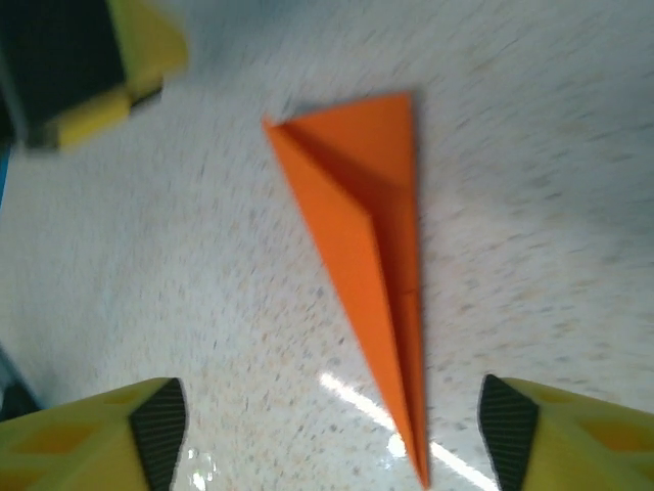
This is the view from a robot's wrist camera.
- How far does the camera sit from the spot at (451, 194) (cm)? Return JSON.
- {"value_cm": 18.8}
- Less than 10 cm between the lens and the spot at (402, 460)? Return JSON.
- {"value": false}
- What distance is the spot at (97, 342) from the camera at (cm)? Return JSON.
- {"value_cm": 36.9}
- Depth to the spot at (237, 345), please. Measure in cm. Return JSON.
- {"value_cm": 26.4}
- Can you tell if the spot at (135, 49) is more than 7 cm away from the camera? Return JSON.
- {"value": true}
